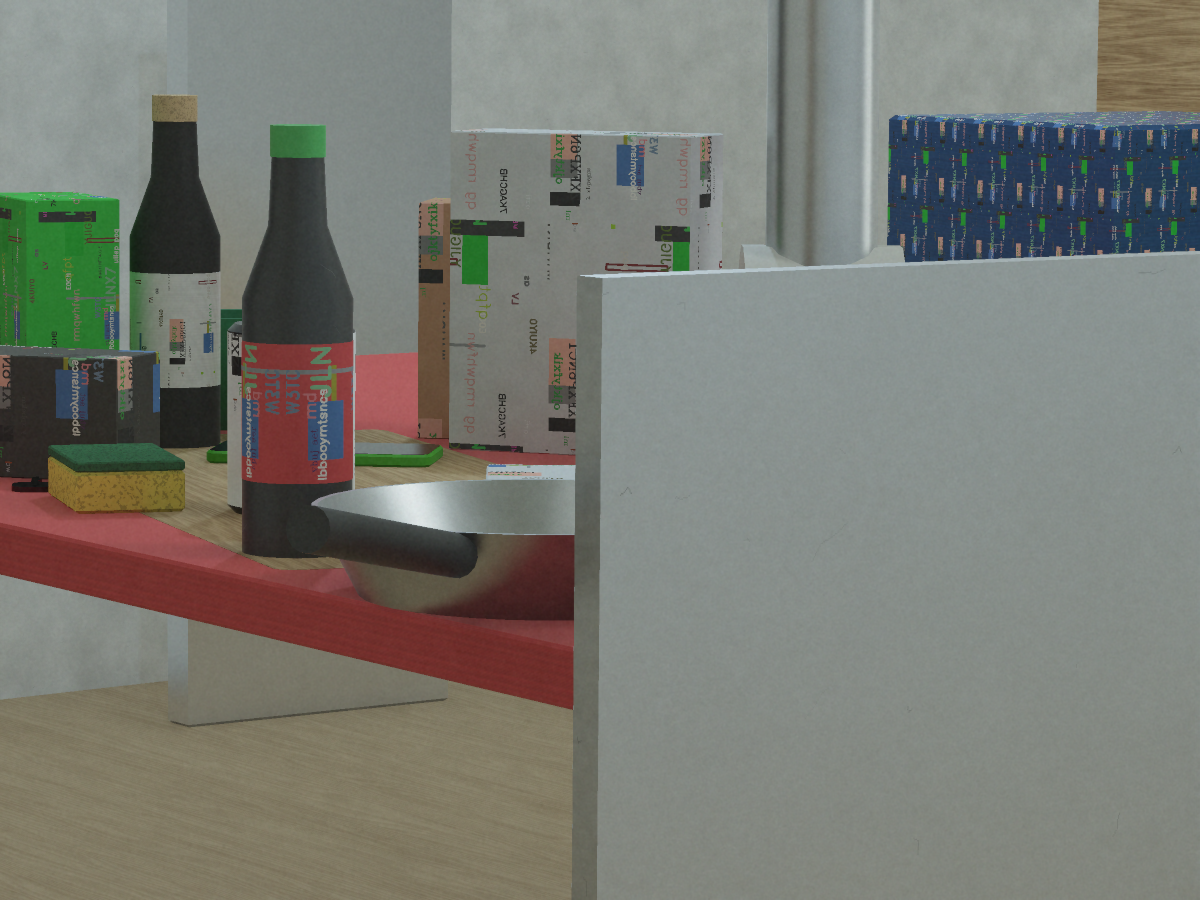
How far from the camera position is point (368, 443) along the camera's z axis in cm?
292.4

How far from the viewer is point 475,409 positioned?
2961mm

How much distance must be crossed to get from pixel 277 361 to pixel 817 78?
0.553m

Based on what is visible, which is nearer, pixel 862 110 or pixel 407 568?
pixel 407 568

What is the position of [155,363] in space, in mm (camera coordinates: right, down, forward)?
(-277, -54, 2807)

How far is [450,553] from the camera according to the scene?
2142mm

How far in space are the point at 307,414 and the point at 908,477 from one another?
388 mm

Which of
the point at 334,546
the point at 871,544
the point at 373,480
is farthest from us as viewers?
the point at 373,480

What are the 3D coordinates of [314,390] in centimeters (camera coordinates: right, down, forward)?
(-15.3, -3.2, 240.7)

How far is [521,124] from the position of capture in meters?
6.702

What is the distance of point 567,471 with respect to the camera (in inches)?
107.10

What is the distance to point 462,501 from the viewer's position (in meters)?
2.384

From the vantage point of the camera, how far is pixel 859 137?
9.294 feet

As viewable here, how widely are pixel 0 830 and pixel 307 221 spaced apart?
2.957 meters

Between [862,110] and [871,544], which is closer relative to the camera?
[871,544]

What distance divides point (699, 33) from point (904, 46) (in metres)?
0.436

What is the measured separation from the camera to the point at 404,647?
2.222 metres
